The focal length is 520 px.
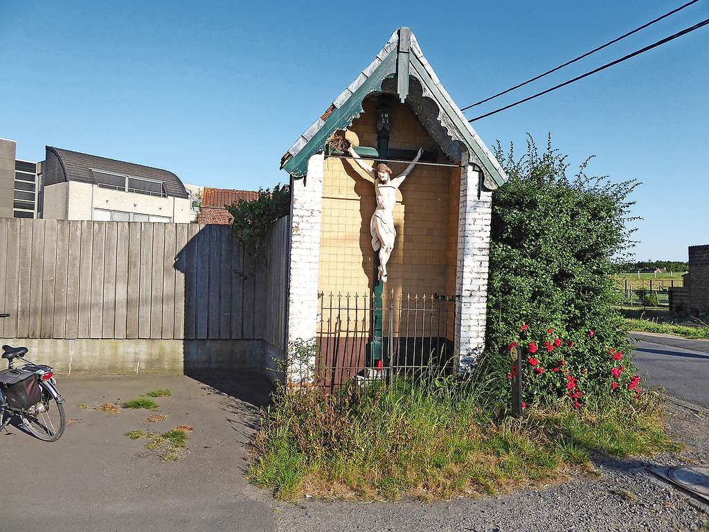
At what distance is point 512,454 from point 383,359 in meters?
2.68

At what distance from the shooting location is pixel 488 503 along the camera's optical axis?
448cm

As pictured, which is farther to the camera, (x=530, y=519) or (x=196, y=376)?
(x=196, y=376)

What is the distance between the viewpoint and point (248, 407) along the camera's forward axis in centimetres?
688

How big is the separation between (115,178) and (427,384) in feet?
99.3

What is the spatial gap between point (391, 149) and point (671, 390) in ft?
19.7

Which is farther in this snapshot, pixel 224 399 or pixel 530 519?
pixel 224 399

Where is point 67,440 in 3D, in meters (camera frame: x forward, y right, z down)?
(5.59, -3.08, 1.87)

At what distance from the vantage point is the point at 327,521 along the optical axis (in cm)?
410

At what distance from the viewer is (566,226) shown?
6898mm

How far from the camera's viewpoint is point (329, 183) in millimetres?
7477

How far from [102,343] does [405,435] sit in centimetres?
558

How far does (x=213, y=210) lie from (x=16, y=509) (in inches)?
626

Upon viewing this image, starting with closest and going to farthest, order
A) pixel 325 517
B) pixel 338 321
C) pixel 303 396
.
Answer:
pixel 325 517
pixel 303 396
pixel 338 321

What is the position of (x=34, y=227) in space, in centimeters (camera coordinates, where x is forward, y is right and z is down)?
(824, -505, -61)

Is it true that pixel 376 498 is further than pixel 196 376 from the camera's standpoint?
No

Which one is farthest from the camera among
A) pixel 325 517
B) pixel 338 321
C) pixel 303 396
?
pixel 338 321

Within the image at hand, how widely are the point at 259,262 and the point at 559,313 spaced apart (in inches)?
186

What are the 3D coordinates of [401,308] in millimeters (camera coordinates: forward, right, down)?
(7516, 684, 614)

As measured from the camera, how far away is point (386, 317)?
7648 mm

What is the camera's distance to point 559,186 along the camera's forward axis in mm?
7066

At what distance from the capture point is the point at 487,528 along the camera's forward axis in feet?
13.4

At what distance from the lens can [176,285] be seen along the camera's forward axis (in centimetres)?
855
